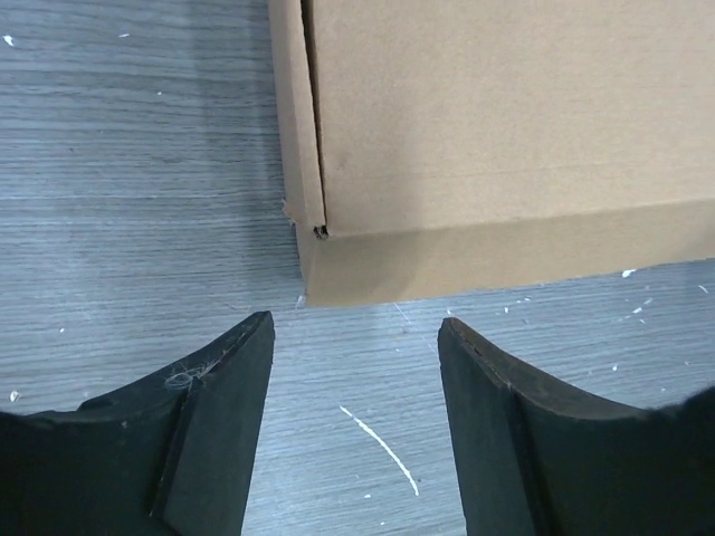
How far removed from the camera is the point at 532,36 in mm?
125

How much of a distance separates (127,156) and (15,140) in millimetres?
37

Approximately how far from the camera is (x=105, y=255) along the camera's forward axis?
175 millimetres

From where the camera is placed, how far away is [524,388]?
0.09 m

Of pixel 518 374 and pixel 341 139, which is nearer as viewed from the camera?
pixel 518 374

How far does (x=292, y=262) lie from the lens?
0.646ft

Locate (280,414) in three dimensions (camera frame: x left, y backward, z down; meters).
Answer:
(0.038, -0.214, 0.071)

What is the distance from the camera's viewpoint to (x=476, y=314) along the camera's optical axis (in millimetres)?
231

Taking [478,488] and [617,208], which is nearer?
[478,488]

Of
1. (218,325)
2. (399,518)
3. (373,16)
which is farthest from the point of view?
(399,518)

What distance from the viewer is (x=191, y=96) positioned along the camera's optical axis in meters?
0.17

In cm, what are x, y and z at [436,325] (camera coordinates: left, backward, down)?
(-4.0, -22.6, 2.8)

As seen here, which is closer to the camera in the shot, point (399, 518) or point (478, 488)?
point (478, 488)

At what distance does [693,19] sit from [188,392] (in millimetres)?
181

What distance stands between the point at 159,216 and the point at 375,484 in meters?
0.18

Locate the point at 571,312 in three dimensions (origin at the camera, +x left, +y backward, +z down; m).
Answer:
(-0.122, -0.249, 0.024)

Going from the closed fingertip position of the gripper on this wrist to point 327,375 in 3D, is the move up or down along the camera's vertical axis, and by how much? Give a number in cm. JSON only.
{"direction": "down", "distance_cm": 3.5}

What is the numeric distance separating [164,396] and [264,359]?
0.06m

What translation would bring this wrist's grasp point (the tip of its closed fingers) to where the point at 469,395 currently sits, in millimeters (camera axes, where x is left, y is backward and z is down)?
(-30, 41, 14)

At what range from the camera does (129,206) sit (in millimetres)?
173

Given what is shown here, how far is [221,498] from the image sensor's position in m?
0.10

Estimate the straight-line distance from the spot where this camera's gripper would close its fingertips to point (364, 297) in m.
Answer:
0.04

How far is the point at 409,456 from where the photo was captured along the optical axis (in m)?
0.24

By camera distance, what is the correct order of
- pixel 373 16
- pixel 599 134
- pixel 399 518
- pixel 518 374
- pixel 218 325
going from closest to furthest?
pixel 518 374 < pixel 373 16 < pixel 599 134 < pixel 218 325 < pixel 399 518

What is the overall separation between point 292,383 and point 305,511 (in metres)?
0.08

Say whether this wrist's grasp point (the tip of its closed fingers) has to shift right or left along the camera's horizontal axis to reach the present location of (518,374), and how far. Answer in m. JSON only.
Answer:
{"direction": "right", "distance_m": 0.036}
